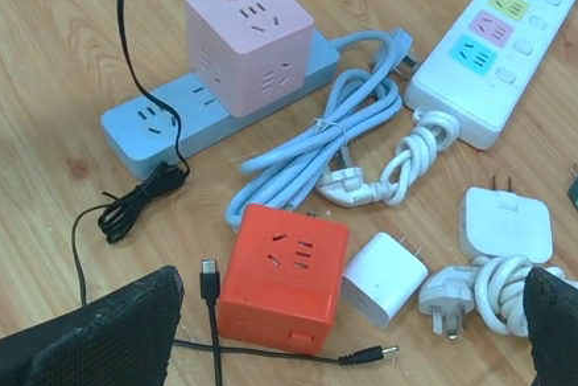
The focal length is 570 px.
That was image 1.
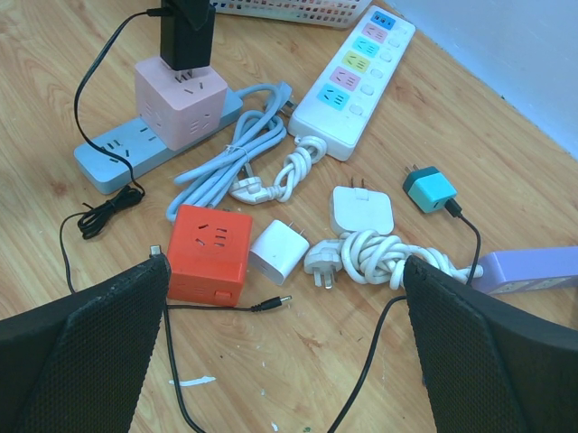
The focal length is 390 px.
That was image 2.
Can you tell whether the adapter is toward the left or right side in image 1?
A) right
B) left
A
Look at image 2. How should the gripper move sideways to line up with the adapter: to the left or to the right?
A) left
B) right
A
